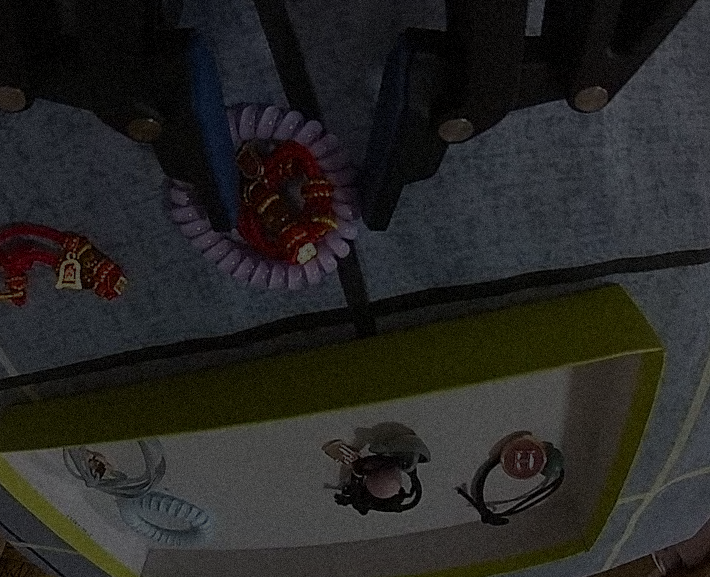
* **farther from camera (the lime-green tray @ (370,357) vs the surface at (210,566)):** the surface at (210,566)
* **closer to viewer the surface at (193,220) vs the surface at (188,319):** the surface at (193,220)
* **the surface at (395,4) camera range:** 9.7 centimetres
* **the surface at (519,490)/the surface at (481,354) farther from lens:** the surface at (519,490)
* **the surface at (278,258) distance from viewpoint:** 12.6 centimetres
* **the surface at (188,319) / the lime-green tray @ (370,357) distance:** 6.1 centimetres
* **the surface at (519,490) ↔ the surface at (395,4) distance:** 21.1 centimetres
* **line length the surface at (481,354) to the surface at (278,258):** 6.4 centimetres
